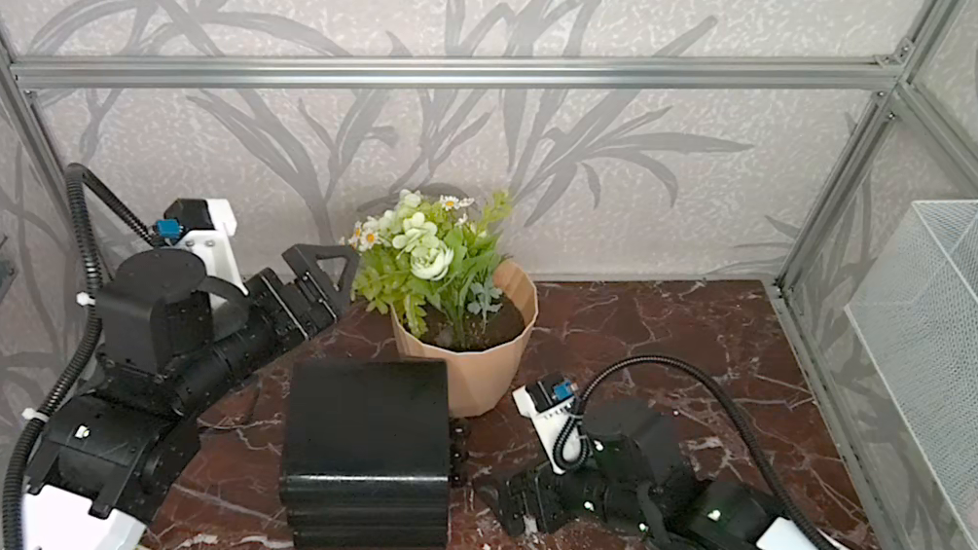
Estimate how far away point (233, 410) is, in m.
1.063
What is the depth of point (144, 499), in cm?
45.9
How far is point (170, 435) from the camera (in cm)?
46.8
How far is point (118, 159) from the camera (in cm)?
108.4
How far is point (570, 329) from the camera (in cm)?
116.8
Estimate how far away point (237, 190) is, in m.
1.130
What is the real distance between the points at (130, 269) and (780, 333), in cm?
104.6
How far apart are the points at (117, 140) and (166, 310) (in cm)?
72.1
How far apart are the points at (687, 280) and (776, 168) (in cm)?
22.7
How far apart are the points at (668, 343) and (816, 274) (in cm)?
29.7
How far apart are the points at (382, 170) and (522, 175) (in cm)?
21.8
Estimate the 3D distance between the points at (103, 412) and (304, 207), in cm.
74.8
